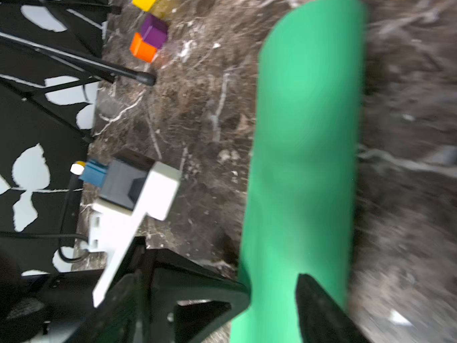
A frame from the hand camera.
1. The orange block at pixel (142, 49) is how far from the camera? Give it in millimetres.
Approx. 350 mm.
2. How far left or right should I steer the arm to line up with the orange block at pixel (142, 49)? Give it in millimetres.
Left 116 mm.
